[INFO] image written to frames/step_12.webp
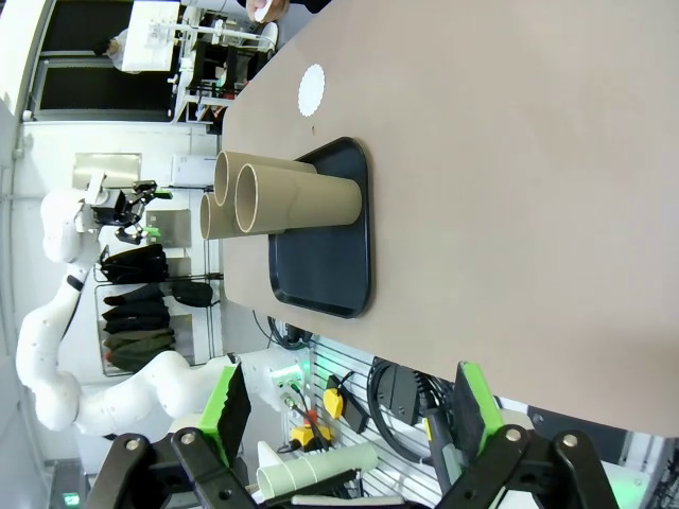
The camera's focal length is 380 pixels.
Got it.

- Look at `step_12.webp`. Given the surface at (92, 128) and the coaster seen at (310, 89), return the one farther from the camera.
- The surface at (92, 128).
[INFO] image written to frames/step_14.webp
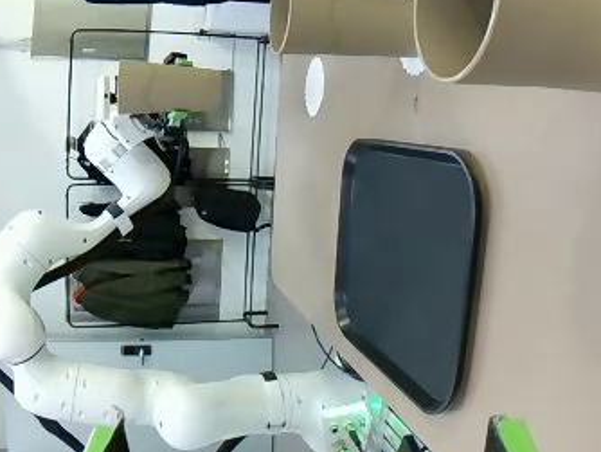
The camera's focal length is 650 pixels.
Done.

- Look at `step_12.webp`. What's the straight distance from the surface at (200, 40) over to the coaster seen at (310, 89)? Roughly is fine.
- 9 feet.
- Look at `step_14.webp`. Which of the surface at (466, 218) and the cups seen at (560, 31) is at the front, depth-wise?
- The cups seen at (560, 31).
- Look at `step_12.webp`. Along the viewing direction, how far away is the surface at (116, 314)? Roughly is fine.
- 11 feet.
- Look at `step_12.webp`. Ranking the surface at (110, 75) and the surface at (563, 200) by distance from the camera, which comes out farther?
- The surface at (110, 75).
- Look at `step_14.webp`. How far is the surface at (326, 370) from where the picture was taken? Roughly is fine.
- 4 feet.
